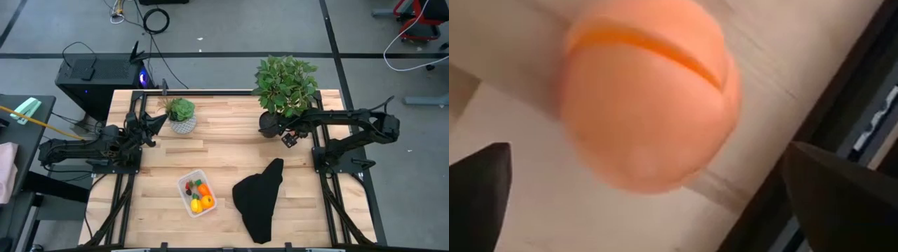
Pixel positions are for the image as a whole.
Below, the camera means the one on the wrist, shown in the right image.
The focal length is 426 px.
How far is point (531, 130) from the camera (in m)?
0.132
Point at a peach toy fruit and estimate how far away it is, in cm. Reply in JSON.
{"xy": [649, 90], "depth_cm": 9.5}
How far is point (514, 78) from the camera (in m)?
0.127
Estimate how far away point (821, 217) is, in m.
0.091
